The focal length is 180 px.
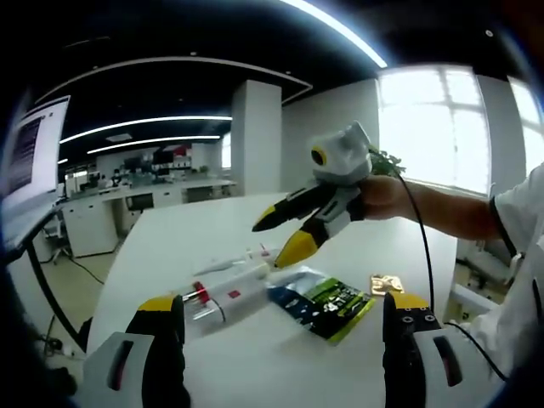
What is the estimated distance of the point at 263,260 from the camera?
31.0cm

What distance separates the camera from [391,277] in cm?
28.5

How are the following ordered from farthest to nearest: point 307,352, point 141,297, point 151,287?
point 151,287 > point 141,297 > point 307,352

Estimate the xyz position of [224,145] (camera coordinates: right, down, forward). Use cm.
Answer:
(-169.6, -210.5, 507.2)

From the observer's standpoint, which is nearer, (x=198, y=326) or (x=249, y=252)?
(x=198, y=326)

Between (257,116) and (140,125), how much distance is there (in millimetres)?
3499

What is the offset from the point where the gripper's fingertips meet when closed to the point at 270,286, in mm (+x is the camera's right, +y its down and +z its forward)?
(-13, 71, 161)

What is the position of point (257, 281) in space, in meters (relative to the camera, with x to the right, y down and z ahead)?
(-0.036, 0.104, 0.264)

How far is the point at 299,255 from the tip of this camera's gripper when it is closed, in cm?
6.9

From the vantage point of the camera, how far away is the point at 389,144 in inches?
83.41

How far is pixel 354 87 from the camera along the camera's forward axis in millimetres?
2268

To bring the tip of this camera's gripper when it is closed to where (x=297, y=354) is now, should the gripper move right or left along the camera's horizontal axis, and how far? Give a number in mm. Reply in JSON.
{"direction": "right", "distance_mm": 22}

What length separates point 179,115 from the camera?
3599mm

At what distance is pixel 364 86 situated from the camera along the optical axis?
2120mm

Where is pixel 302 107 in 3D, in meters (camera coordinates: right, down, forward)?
(0.468, -2.269, 3.332)

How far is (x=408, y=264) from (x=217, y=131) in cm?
569.0

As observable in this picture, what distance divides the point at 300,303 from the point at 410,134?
2656 mm

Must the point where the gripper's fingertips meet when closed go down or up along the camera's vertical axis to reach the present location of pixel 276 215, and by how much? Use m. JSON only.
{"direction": "up", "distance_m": 0.049}

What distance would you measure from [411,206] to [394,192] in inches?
1.37

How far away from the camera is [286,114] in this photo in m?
3.773

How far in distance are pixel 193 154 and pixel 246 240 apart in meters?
5.081

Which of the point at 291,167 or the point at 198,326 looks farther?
the point at 291,167

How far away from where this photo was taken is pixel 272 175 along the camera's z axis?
3.127m

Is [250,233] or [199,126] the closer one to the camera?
[250,233]

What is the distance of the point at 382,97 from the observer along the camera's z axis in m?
1.969

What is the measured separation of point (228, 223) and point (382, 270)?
50.3cm

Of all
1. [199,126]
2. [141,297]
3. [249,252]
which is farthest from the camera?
[199,126]
